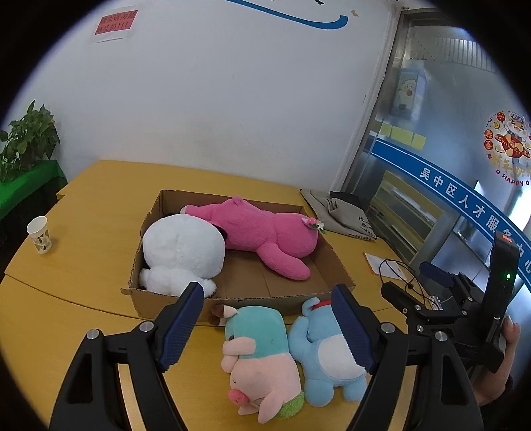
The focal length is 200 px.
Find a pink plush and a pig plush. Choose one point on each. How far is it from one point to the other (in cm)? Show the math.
Pink plush: pixel (262, 232), depth ≈ 48.1 cm
Pig plush: pixel (259, 361), depth ≈ 22.9 cm
Gap across the image ≈ 16.8 cm
Depth gap = 48.1 − 22.9 = 25.2 cm
Total distance = √(gap across the image² + depth gap²) = √(16.8² + 25.2²) = 30.3 cm
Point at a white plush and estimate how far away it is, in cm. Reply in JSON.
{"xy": [183, 252], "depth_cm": 31.4}
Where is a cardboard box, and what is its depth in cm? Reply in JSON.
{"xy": [146, 298], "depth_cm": 25.9}
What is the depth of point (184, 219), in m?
0.35
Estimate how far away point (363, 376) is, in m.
0.25
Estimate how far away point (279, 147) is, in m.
0.96
